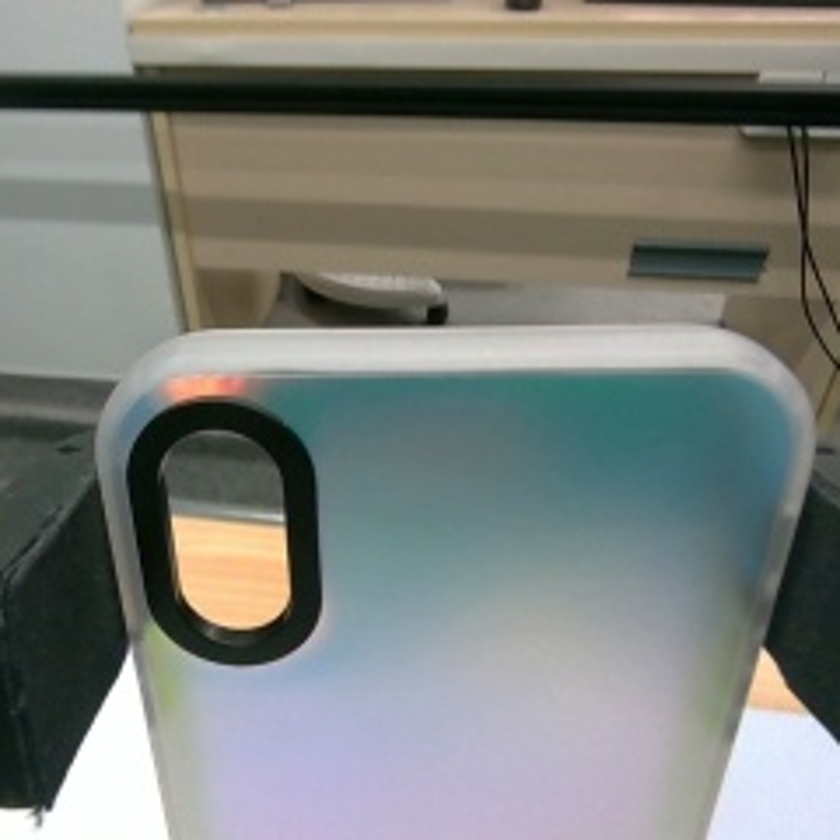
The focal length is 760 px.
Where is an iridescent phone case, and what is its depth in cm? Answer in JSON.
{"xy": [488, 691], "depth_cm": 7.8}
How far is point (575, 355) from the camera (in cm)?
6.4
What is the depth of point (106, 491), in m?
0.07
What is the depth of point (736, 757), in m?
0.28
